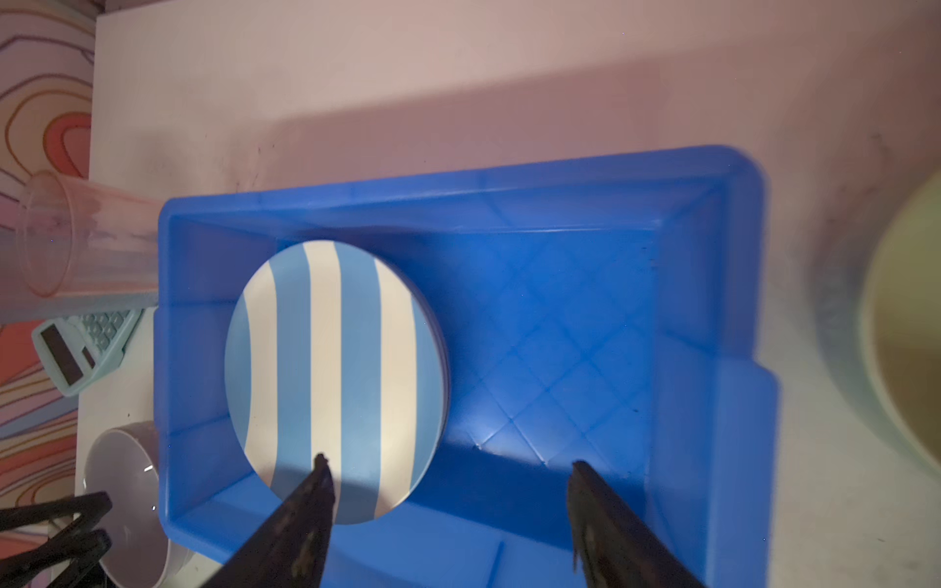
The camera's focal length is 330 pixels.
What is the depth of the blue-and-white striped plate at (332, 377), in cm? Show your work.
Physical span ≈ 20.2 cm
Edges: (281, 498), (387, 265)
Span in the image = √((387 - 281)² + (498 - 265)²) = 256 px
Depth = focal length · physical span / span in the image = 330 · 20.2 / 256 = 26.0 cm
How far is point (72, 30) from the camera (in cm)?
47.4
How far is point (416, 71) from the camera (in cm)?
27.7
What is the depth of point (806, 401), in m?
0.190
